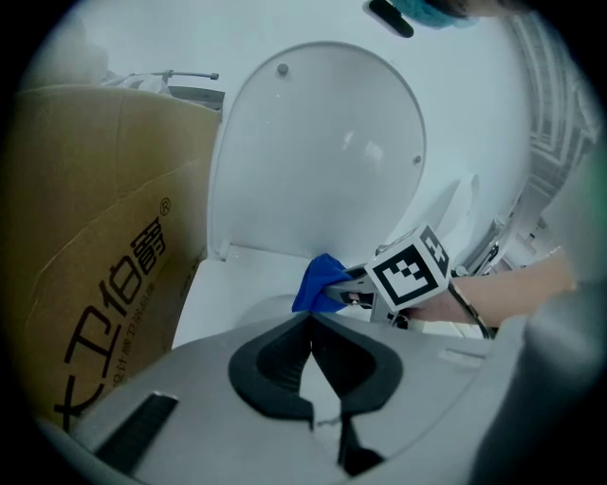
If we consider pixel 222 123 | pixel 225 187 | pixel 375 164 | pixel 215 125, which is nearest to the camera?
pixel 222 123

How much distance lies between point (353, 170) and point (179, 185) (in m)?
0.34

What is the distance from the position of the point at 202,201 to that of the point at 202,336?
1.270 ft

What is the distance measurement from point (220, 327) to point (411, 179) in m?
0.42

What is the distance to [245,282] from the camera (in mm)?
226

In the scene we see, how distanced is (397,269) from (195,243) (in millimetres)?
521

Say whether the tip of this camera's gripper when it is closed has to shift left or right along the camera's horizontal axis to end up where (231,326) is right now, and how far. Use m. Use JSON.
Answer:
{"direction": "left", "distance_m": 0.111}

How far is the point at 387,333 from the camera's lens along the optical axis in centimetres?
6.5

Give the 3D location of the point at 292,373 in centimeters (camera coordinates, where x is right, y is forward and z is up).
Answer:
(-0.8, 7.7, -9.1)

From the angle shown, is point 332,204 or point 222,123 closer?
point 222,123

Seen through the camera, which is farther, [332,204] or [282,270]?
[282,270]

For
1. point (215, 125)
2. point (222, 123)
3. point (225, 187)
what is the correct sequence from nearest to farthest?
point (222, 123) < point (225, 187) < point (215, 125)

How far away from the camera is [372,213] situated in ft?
0.90

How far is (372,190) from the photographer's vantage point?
24.6cm

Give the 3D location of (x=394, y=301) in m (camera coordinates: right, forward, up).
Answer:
(0.099, 0.137, -0.068)

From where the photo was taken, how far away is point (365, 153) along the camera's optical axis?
8.11 inches

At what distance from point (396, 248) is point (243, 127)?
0.785 ft

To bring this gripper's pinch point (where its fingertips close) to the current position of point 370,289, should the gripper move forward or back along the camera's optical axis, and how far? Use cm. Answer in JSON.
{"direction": "forward", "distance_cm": 5.9}

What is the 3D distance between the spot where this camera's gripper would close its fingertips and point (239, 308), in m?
0.15

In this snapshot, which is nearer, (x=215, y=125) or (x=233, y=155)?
(x=233, y=155)

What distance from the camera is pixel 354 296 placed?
0.20 meters

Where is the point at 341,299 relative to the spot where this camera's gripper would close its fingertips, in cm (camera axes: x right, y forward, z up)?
(5.1, 10.5, -4.1)

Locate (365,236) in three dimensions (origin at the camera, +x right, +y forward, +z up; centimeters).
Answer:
(13.6, 30.6, 1.0)

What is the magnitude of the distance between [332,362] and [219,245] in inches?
10.23

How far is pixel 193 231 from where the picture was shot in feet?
1.18

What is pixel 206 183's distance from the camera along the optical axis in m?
0.37

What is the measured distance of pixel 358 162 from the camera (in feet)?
0.70
